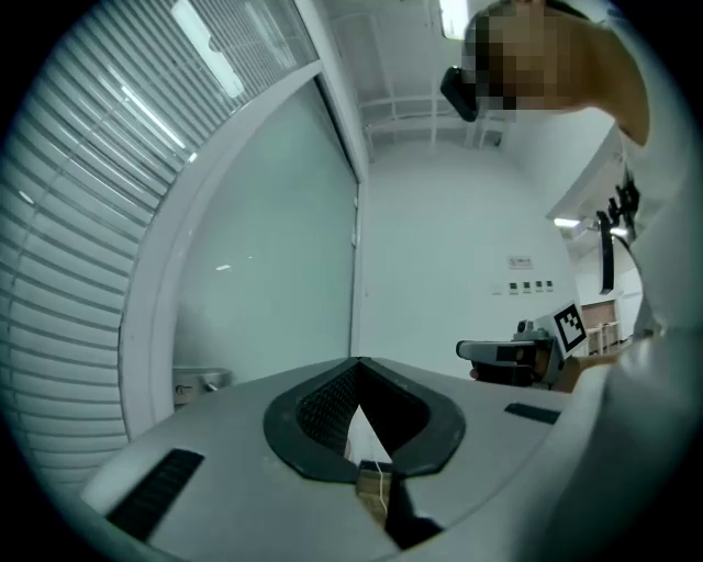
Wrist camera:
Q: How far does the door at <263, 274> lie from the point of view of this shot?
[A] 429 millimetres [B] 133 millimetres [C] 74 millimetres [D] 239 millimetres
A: [A] 429 millimetres
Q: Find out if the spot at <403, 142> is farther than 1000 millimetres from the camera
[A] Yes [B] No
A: [A] Yes
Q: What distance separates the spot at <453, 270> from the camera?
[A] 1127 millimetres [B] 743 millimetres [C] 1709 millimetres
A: [A] 1127 millimetres
